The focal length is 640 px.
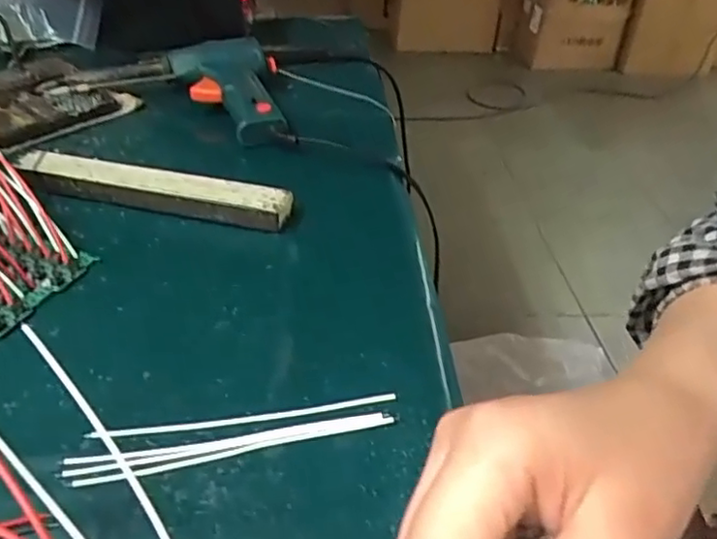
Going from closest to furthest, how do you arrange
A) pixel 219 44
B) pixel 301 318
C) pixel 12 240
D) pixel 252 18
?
pixel 301 318
pixel 12 240
pixel 219 44
pixel 252 18

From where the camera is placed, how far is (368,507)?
0.269 meters

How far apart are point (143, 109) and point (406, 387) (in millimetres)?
382

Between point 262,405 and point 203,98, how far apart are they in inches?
13.22

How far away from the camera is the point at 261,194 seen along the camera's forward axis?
16.92 inches

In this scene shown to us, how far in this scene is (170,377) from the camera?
12.74 inches

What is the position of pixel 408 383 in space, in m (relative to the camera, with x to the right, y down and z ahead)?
(0.025, 0.057, 0.324)

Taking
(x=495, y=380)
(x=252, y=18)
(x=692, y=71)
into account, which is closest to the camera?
(x=252, y=18)

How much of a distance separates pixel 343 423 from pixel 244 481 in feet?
0.172

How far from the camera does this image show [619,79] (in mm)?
2491

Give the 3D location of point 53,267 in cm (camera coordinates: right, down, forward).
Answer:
(-18.3, -0.1, 38.7)

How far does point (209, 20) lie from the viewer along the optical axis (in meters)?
0.646

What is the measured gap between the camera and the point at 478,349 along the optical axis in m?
1.151

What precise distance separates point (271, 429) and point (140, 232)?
19.6 centimetres

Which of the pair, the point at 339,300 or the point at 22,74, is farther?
the point at 22,74

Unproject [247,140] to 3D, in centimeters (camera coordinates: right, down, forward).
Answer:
(-8.9, -10.3, 51.5)

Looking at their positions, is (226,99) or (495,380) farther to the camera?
(495,380)

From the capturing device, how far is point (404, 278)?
0.382m

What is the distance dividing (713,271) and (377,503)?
195 mm

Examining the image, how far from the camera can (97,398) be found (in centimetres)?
31.0

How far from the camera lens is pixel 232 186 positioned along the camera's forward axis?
43.7 centimetres

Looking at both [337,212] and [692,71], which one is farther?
[692,71]

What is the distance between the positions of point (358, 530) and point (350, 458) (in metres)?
0.037
